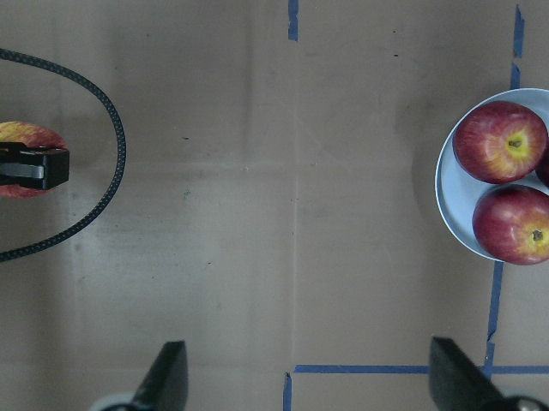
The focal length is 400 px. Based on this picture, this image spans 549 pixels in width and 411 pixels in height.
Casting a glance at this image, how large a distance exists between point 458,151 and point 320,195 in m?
0.14

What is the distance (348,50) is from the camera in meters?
0.42

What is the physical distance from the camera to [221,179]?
0.44 meters

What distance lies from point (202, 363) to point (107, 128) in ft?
0.95

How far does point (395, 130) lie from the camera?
0.43 m

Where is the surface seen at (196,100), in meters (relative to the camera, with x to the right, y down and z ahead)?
(-0.084, -0.114, 0.426)

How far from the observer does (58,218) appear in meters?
0.45

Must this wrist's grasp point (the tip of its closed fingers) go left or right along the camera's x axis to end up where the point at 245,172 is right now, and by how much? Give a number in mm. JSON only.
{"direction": "left", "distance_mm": 45}

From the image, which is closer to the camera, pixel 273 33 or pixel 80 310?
pixel 273 33

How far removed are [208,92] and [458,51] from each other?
0.27 metres

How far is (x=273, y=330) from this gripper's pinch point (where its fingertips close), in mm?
317

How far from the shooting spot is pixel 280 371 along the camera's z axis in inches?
18.59

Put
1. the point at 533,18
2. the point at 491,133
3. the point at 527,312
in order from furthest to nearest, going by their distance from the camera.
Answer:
the point at 527,312, the point at 533,18, the point at 491,133

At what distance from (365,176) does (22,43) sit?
392mm

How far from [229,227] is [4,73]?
291 millimetres

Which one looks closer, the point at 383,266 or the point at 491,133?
the point at 491,133

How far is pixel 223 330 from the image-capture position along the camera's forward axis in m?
0.47

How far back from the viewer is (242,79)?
16.62 inches

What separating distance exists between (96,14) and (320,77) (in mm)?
242

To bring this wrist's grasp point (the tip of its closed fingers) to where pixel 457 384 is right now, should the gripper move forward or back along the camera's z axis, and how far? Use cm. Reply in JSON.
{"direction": "back", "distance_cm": 3.8}

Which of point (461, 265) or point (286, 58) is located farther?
point (461, 265)

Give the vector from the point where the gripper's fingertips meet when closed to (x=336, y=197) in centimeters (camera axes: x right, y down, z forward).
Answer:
(5.5, -6.8, 28.0)

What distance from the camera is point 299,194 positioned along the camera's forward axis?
17.34 inches

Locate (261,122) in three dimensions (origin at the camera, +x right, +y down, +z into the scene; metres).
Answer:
(-0.015, -0.092, 0.429)

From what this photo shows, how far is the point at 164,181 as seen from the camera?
439 mm

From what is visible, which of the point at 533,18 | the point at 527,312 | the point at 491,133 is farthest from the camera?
the point at 527,312

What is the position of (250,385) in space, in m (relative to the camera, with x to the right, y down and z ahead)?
(-0.029, 0.214, 0.475)
